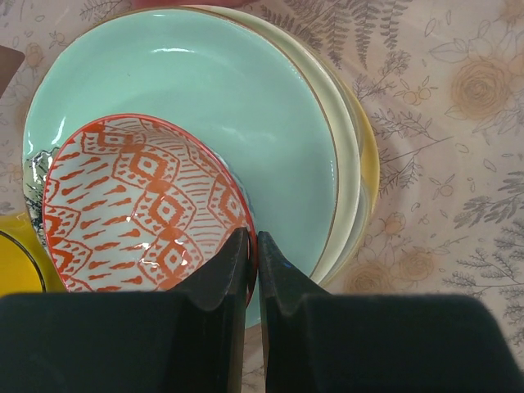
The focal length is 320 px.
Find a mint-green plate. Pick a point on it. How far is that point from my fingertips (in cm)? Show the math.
Where the fingertips would meet: at (252, 238), depth ≈ 14.9 cm
Mint-green plate: at (190, 69), depth ≈ 18.3 cm
Ahead = object depth − fingertip depth = 18.3 − 14.9 = 3.4 cm
Right of the fingertips ≈ -3.6 cm
Down from the fingertips ≈ -9.3 cm
Straight-line distance = √(ahead² + right² + down²) = √(3.4² + (-3.6)² + (-9.3)²) = 10.5 cm
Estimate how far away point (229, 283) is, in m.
0.087
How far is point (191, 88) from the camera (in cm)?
18.7
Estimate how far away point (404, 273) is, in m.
0.262
